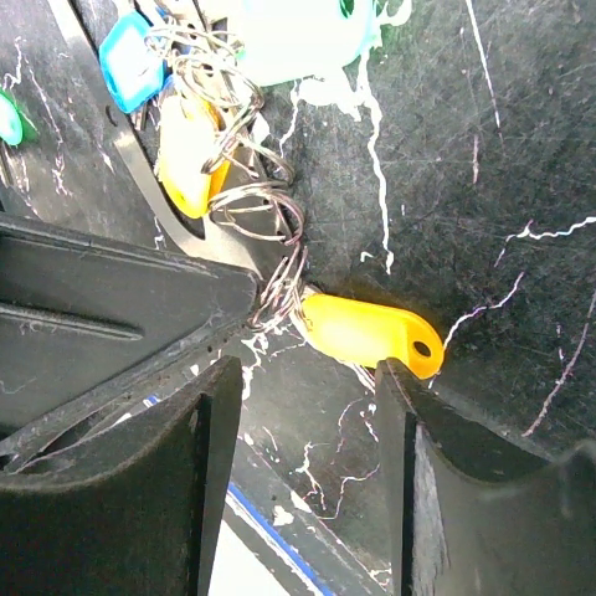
Query: Horizontally, relative to the blue tag near (x=133, y=68), is the yellow tag near (x=364, y=334) left or right in the picture?
Result: right
Query: Judging by the image, which way, down or up, should the blue tag near (x=133, y=68) go to reach the yellow tag near (x=364, y=334)?
Result: down
Query: Quick one: the yellow tag near (x=364, y=334) narrower than 0.038 metres? Return a boolean.
Result: true
